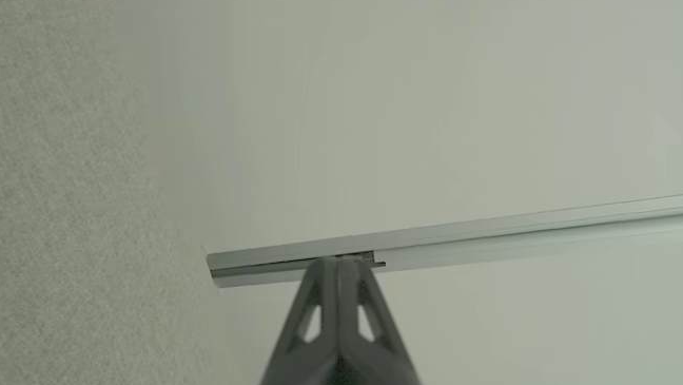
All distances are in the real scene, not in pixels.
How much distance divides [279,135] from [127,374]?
47.1 cm

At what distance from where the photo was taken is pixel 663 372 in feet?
2.570

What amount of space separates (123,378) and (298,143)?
47.6 cm

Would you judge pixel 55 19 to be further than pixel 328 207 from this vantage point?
No

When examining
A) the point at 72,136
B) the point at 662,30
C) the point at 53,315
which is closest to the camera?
the point at 53,315

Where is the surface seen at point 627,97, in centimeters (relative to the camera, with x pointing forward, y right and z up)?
(66.0, 36.3, 12.0)

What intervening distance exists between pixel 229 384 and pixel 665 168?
62.0 centimetres

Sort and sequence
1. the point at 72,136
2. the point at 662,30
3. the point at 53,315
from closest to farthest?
the point at 53,315
the point at 72,136
the point at 662,30

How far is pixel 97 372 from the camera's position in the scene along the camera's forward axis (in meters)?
0.252

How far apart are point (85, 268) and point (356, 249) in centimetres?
52.5

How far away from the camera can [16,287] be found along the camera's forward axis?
21.2cm

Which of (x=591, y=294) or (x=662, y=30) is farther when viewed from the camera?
(x=591, y=294)

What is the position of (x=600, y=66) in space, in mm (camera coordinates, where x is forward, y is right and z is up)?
(650, 321, 155)

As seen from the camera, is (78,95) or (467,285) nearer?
(78,95)

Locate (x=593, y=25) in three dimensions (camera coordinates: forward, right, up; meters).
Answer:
(0.636, 0.305, 0.200)

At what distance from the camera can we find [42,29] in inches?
10.46

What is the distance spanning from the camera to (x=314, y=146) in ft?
2.346

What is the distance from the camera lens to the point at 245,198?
2.468 ft

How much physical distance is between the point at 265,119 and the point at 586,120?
42.0cm

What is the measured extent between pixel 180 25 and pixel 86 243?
47.4 centimetres

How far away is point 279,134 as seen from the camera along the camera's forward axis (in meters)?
0.712

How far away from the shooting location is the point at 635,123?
671 mm

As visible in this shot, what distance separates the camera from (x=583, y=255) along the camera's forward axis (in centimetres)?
73.5
